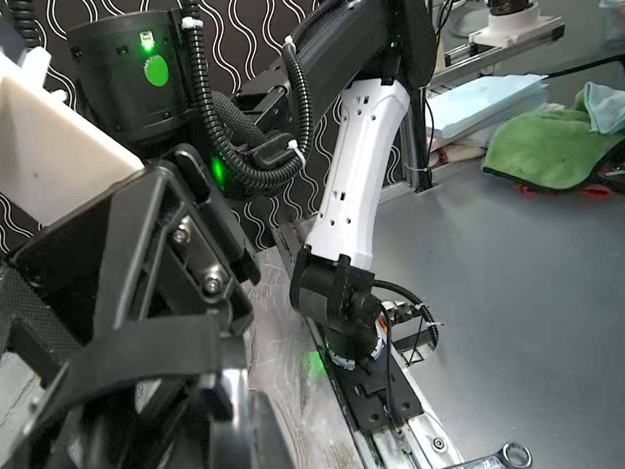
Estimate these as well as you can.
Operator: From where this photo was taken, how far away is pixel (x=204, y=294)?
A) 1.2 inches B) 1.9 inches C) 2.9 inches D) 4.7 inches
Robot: D) 4.7 inches
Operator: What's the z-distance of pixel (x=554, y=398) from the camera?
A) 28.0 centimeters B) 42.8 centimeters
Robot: B) 42.8 centimeters
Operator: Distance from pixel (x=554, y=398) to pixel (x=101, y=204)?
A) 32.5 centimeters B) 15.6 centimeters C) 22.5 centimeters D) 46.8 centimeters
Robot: D) 46.8 centimeters
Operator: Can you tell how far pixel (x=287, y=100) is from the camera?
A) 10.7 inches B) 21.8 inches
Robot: A) 10.7 inches
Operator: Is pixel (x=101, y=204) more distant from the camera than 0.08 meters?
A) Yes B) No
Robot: A) Yes
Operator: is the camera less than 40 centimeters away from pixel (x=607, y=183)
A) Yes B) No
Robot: B) No
